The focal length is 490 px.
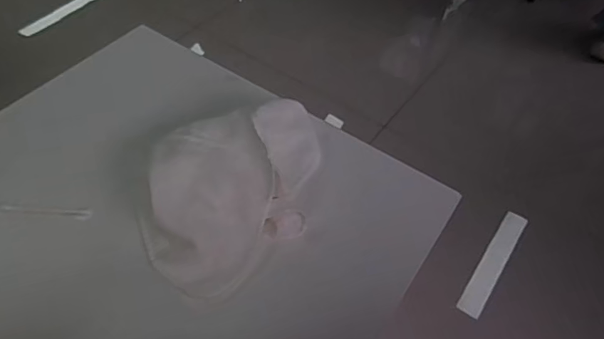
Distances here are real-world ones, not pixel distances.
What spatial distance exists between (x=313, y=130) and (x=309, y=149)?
0.020 metres

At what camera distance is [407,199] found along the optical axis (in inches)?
18.07

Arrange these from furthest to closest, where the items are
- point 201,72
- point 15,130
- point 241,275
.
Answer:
point 201,72 > point 15,130 > point 241,275

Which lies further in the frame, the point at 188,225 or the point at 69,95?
the point at 69,95

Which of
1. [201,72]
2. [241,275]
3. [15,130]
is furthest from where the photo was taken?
[201,72]

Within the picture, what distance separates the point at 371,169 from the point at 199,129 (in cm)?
16.5

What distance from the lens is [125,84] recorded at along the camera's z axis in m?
0.497

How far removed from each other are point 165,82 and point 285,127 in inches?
6.02

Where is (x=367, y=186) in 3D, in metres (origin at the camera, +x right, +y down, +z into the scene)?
(0.062, 0.016, 0.472)

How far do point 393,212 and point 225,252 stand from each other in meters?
0.169

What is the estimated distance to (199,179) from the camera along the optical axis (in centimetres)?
39.0

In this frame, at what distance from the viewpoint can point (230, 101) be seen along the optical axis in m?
0.510

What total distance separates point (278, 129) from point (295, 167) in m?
0.037

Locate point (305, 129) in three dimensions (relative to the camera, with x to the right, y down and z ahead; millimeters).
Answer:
(3, -37, 451)

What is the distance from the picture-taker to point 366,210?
0.470 metres

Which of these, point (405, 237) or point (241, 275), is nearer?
point (241, 275)

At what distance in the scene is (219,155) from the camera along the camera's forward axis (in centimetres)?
40.5

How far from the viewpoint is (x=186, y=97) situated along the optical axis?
1.663ft

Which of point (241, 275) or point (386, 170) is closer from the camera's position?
point (241, 275)

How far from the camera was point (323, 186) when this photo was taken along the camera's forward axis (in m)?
0.436

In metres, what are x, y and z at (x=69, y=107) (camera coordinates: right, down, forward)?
(-0.223, -0.059, 0.474)

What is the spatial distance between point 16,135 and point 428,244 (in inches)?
15.17

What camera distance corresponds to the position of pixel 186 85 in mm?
508
